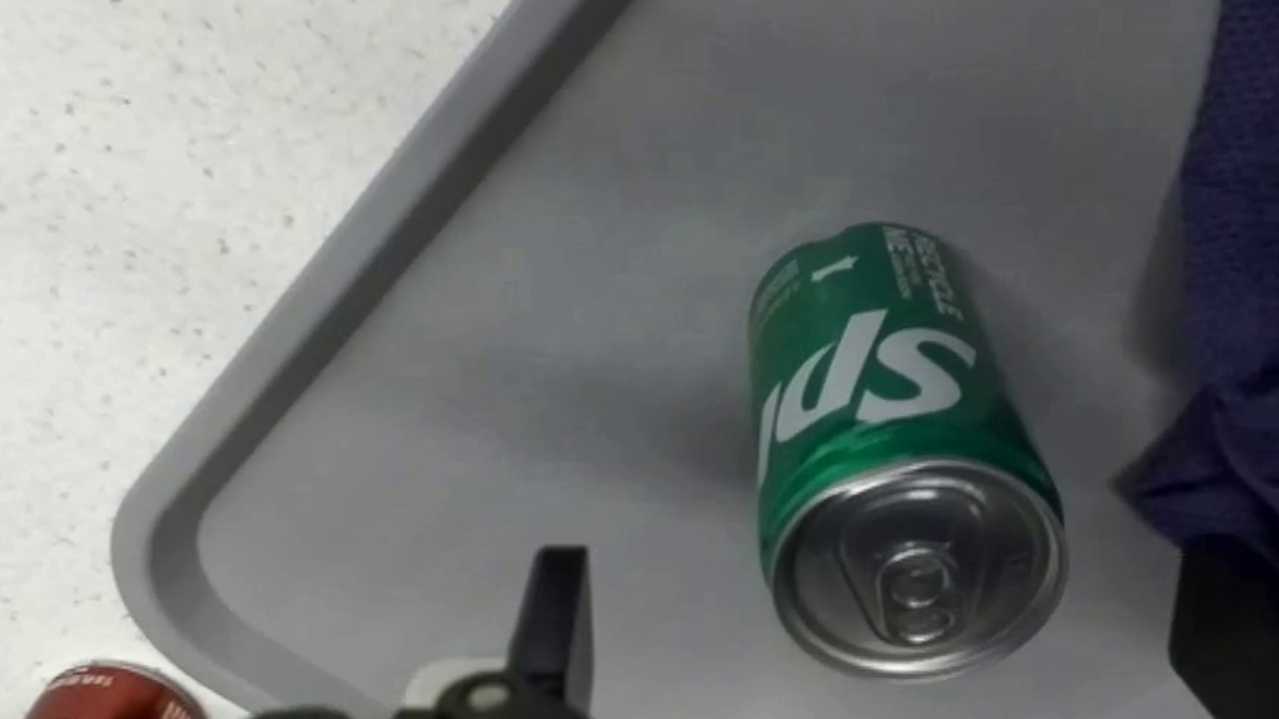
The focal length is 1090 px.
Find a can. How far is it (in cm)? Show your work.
Pixel: (870, 372)
Endpoints: (759, 502), (1015, 409)
Apparent size = sqrt((1015 - 759)**2 + (502 - 409)**2) = 272 px
True size ~ 5.1 cm
Distance = focal length * true size / apparent size = 1090 * 5.1 / 272 = 20.4 cm
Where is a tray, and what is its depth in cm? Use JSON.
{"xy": [609, 266], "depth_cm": 28.2}
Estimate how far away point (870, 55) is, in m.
0.25
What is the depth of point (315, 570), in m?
0.34
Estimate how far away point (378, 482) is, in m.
0.32
